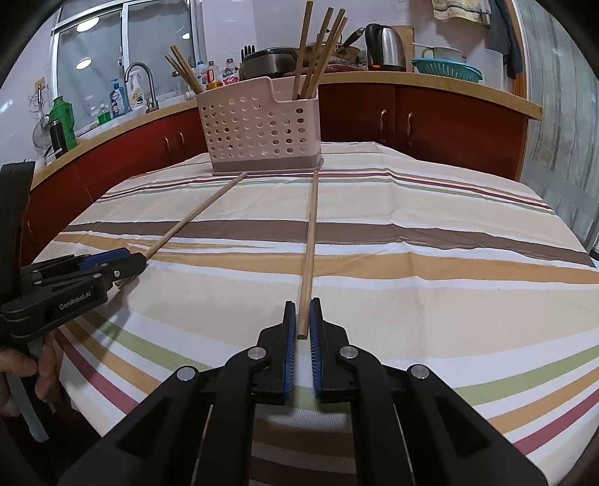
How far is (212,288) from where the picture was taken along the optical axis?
0.154 metres

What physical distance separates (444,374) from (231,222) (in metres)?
0.219

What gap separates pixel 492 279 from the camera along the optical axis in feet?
0.420

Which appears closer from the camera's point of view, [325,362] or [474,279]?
[325,362]

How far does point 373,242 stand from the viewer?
0.177 meters

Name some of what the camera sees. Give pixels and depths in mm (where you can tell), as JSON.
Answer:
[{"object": "teal colander", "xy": [447, 71]}, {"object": "red-fronted kitchen counter", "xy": [430, 123], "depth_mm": 476}, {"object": "table", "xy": [411, 232], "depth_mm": 181}, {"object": "kettle", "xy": [387, 46]}, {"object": "pink perforated utensil holder", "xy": [261, 129], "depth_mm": 286}]

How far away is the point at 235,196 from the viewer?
274 millimetres

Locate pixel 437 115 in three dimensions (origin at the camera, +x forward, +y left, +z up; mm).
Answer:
(448, -360, 363)

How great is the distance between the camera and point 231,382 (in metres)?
0.062

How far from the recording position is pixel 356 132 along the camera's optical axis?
0.651 meters

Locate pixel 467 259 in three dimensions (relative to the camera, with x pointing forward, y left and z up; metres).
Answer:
(0.148, -0.132, -0.006)

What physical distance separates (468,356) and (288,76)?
1.086 metres

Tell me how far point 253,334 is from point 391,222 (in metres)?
0.150

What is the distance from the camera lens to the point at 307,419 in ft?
0.276

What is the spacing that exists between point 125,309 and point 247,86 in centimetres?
29.7

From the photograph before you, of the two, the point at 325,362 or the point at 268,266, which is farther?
the point at 268,266

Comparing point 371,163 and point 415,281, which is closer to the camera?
point 415,281

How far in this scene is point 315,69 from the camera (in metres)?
0.213
